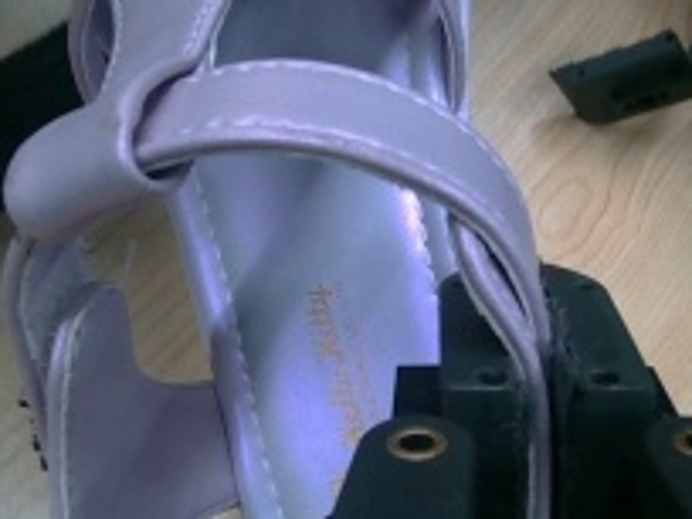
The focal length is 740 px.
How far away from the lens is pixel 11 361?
0.614 feet

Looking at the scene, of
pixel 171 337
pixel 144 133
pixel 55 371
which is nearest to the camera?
pixel 144 133

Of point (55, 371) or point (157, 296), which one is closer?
point (55, 371)

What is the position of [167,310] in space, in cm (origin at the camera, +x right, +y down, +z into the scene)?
(-4.5, 1.3, 19.6)

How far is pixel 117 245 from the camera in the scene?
0.203m

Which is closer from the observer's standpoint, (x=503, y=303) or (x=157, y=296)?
(x=503, y=303)

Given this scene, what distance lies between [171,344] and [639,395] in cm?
13.8

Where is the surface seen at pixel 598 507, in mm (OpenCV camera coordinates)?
(29, 28, 81)

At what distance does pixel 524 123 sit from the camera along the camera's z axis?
23.3 centimetres

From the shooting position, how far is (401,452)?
74mm

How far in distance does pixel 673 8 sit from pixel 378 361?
19.6cm

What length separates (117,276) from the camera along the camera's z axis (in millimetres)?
199

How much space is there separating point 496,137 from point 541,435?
155 mm

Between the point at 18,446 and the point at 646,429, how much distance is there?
0.150 metres

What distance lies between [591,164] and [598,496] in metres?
0.167

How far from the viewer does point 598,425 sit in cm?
7.9

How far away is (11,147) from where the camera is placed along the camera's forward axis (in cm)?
19.8

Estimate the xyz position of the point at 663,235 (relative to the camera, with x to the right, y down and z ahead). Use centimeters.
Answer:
(9.9, -0.8, 22.0)

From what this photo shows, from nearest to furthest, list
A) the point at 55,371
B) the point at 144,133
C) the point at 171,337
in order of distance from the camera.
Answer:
the point at 144,133, the point at 55,371, the point at 171,337

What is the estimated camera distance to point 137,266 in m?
0.200

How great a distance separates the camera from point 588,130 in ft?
0.768

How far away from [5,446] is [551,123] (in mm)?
177

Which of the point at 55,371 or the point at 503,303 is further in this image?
the point at 55,371
